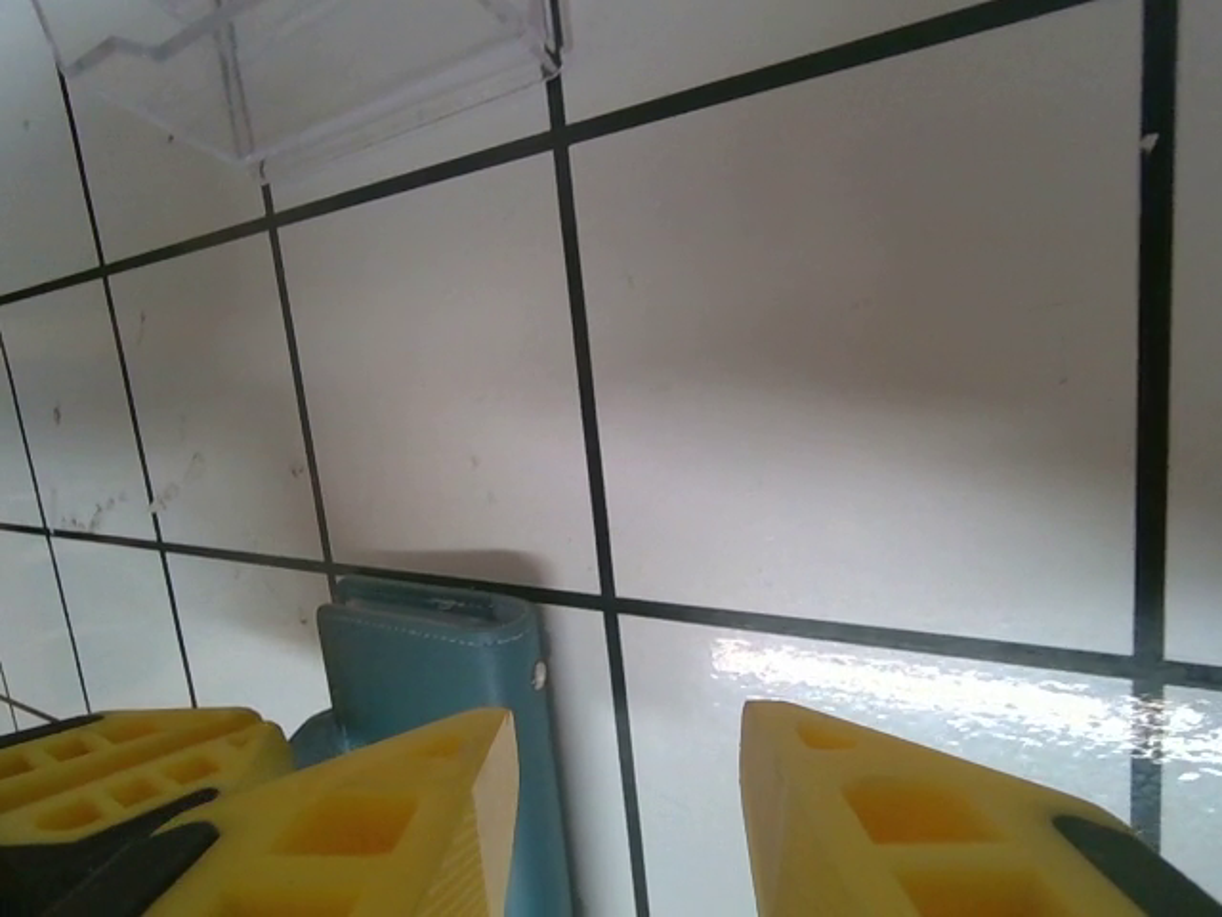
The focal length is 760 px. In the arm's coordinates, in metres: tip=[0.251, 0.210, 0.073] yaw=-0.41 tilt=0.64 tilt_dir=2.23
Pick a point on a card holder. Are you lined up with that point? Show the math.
Card holder: pixel (430, 669)
Spot straight below the gripper: (804, 595)
Gap right in the picture ≈ -0.083 m
Gap up in the picture ≈ -0.026 m
Picture right, in the arm's axes = (cos(yaw), sin(yaw)) = (cos(-0.41), sin(-0.41)) = (0.917, -0.399)
Picture up, in the arm's axes = (-sin(yaw), cos(yaw)) = (0.399, 0.917)
Move = gap right * picture right + gap up * picture up = -0.083 * (0.917, -0.399) + (-0.026) * (0.399, 0.917) = (-0.086, 0.009) m
Target = tip + move = (0.251, 0.210) + (-0.086, 0.009) = (0.165, 0.219) m
Distance to move = sqrt((-0.086)^2 + 0.009^2) = 0.086 m
Lined up (within 0.02 m)? 0.086 >= 0.02, so no
